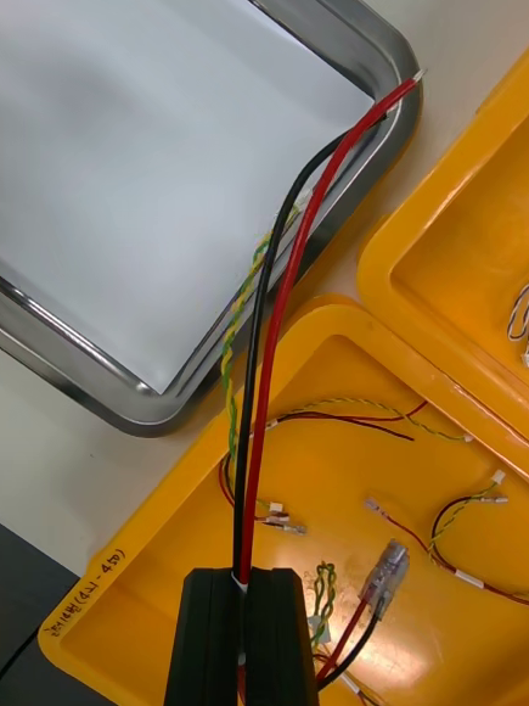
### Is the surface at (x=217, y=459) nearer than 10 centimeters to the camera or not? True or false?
false

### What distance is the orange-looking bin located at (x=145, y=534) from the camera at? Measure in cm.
27.4 centimeters

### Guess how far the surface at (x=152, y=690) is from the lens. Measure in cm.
32.7 centimeters

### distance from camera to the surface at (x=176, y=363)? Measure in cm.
30.7 centimeters

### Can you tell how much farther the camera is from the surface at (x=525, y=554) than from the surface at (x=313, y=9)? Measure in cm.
11.1 centimeters

